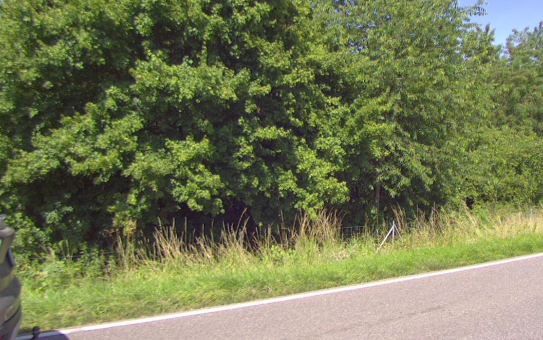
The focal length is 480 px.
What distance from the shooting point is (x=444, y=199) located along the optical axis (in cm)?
2436

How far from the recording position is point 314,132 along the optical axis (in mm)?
12910

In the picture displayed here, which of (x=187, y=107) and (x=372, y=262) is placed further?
(x=187, y=107)

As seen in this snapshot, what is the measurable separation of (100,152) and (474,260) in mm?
7732

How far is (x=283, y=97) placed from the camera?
36.3ft

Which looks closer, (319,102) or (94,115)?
(94,115)

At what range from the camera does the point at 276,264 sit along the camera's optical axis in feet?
31.5

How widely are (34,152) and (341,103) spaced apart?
817 centimetres

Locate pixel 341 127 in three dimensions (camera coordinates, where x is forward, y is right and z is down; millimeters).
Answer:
(13279, 1926, -1116)

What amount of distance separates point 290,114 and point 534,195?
1109 inches

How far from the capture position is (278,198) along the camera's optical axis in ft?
41.5

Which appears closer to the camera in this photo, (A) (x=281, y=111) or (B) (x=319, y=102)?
(A) (x=281, y=111)

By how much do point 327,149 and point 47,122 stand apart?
6700mm

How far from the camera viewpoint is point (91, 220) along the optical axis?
1250 centimetres

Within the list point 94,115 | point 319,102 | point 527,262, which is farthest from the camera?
point 319,102

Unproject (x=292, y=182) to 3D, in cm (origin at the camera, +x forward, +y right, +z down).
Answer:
(1093, 49, 26)

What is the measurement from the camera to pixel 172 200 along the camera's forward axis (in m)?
10.9

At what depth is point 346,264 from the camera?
8757mm

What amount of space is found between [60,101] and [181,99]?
308cm

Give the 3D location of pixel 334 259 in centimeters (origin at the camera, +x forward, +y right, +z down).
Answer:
(1002, 132, 181)

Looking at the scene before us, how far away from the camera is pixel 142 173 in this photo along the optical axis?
364 inches

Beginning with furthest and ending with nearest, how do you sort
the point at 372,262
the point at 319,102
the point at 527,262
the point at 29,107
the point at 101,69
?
the point at 319,102 > the point at 101,69 > the point at 29,107 > the point at 527,262 > the point at 372,262

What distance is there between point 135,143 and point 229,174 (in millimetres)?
2287
